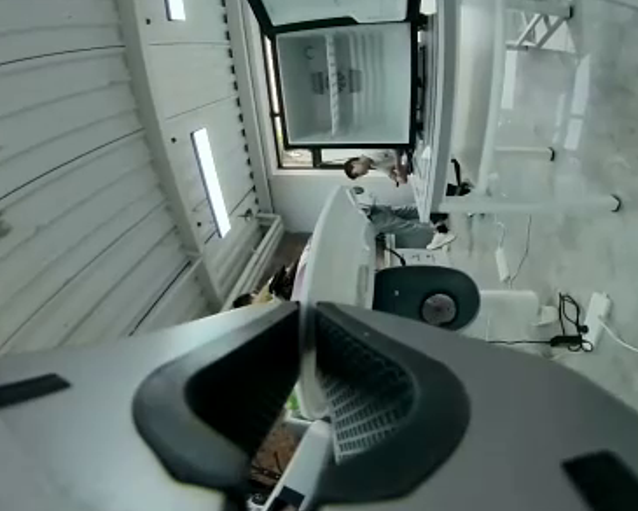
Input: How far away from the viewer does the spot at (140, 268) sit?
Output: about 222.3 centimetres
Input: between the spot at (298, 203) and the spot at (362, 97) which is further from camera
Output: the spot at (298, 203)
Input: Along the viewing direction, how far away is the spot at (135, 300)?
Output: about 219.9 centimetres
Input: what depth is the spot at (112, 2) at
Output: about 111.2 centimetres
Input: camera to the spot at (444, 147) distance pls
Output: about 69.2 centimetres
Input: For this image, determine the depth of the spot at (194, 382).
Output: about 6.5 centimetres
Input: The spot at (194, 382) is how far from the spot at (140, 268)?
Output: about 269.3 centimetres
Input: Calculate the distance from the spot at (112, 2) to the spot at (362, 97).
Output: about 225.5 centimetres
